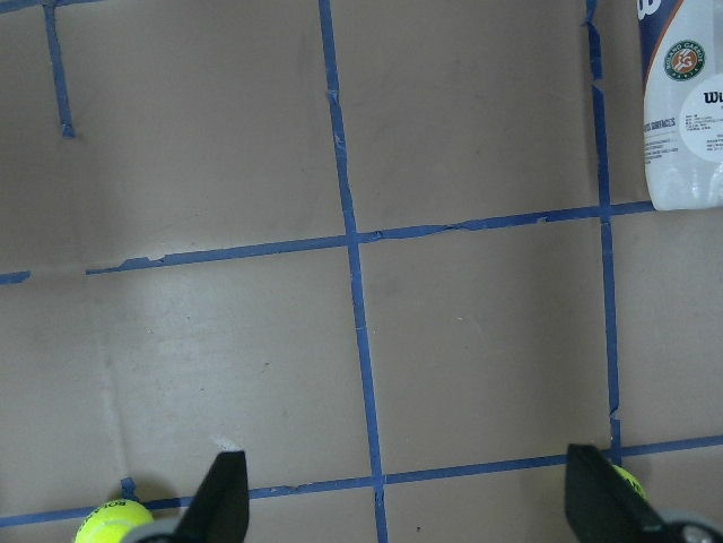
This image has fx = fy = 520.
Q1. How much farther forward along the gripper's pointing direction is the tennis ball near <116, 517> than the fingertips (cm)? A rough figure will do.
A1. Approx. 29 centimetres.

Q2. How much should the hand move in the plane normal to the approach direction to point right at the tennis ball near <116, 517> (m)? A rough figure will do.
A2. You'd move 0.24 metres left and 0.19 metres down.

